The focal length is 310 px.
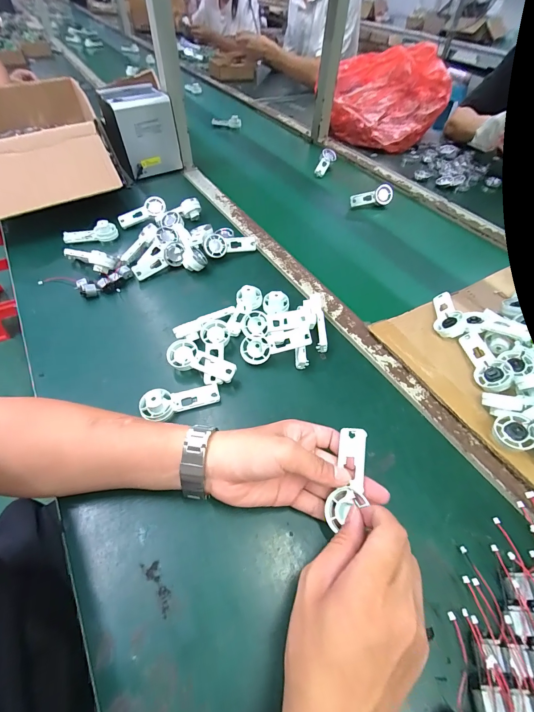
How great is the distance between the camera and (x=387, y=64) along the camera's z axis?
95.1 cm

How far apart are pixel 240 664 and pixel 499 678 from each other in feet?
0.65

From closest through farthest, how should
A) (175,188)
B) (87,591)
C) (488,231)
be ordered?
(87,591) → (488,231) → (175,188)

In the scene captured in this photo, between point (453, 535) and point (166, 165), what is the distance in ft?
2.90

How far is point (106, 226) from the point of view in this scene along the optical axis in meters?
0.58

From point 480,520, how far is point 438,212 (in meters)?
0.66

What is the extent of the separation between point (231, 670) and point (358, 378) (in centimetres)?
31.4

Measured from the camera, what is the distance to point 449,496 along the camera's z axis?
1.061 ft

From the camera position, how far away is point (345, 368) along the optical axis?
1.390ft

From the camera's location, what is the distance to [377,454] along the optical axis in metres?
0.35

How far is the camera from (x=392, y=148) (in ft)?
2.94

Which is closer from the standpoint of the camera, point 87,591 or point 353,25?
point 87,591

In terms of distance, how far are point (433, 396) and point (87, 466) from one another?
0.39 meters

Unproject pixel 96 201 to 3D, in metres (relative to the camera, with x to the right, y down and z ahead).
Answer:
(-0.325, -0.295, 0.595)

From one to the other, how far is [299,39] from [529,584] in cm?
214.2

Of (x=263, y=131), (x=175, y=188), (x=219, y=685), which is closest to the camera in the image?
(x=219, y=685)

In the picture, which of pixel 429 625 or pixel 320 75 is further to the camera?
pixel 320 75

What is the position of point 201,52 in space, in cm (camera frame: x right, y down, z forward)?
(-36.9, -171.6, 176.6)

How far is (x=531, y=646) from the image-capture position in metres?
0.25

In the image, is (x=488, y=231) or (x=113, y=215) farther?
(x=488, y=231)

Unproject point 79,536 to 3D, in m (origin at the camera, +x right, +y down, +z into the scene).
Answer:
(-0.184, 0.176, 0.306)

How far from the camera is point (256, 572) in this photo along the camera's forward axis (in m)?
0.29

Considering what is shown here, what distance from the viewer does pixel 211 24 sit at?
76.83 inches
